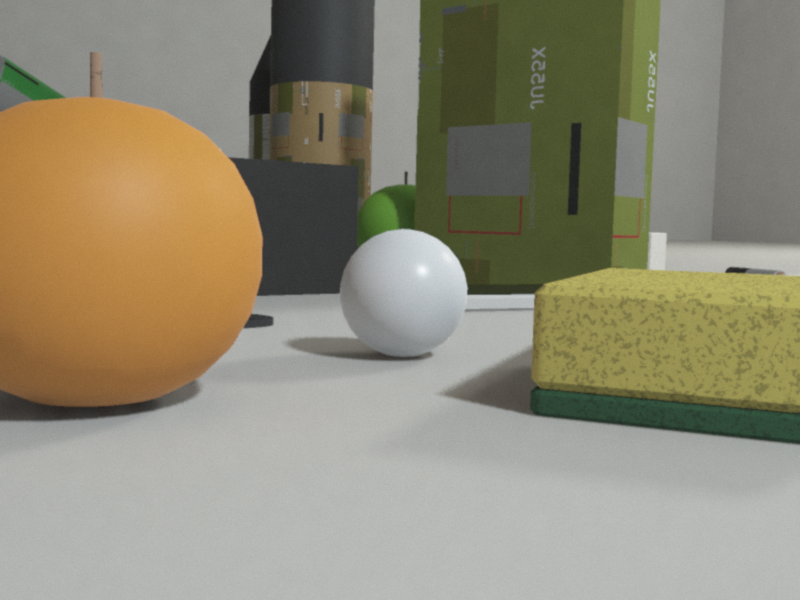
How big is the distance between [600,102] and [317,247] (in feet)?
0.65

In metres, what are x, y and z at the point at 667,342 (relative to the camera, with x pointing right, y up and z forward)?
(0.055, -0.009, 0.177)

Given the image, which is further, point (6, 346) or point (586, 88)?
point (586, 88)

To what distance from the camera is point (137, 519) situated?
0.12 meters

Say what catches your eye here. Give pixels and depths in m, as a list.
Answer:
- ball (403, 293): 0.249 m

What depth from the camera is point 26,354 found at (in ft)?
0.53

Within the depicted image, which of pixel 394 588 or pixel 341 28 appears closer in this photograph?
pixel 394 588

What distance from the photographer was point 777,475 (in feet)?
0.48

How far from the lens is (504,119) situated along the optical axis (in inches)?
22.50

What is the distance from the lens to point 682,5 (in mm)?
4043

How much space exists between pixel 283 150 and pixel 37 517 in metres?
0.61

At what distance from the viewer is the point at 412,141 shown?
364.1 centimetres

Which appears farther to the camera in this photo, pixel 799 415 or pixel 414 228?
pixel 414 228

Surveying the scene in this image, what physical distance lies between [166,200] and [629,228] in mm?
430

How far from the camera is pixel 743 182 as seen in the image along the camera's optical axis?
4.01m

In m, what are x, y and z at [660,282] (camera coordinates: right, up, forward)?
(0.063, 0.004, 0.206)

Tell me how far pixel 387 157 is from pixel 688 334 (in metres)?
3.49

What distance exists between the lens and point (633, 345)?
18.0 centimetres
